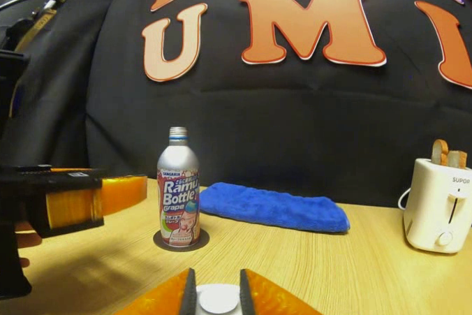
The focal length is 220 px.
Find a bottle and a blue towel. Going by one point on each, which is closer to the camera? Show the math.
Bottle: pixel (177, 164), depth: about 31.2 cm
Blue towel: pixel (230, 200), depth: about 52.1 cm
Comparison: 31.2 < 52.1
Closer: bottle
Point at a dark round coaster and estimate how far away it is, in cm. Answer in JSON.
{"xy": [204, 235], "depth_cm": 39.3}
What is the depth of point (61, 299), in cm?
18.5
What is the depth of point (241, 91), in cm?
54.4
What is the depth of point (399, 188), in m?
0.425
